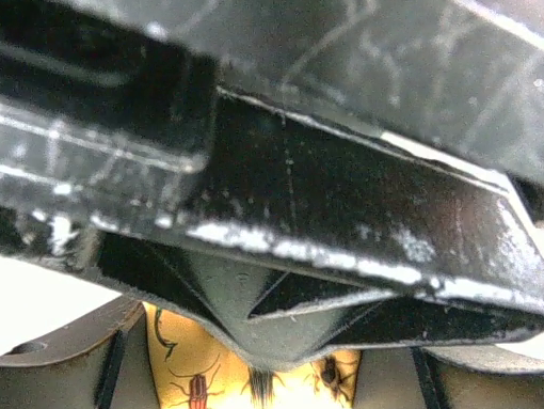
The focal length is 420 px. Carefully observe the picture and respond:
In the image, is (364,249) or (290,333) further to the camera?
(290,333)

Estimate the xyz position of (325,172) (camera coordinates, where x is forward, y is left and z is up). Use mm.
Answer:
(46, -6, 3)

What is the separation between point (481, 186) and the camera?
58mm

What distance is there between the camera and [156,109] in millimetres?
35

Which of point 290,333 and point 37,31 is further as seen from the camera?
point 290,333

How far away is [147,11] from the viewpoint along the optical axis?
0.103 feet

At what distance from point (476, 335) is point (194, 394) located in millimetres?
75

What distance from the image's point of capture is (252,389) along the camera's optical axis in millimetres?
108

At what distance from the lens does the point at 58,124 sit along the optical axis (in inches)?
1.27

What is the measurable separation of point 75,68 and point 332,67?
21 millimetres

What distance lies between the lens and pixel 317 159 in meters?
0.05

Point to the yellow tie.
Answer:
(193,387)

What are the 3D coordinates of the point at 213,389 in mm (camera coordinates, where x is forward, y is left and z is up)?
(107, 15, -48)

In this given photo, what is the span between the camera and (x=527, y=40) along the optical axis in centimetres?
3.3

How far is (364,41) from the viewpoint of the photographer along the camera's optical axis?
0.107 feet

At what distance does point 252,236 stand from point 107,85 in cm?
1.8

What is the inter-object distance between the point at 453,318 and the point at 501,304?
14 millimetres
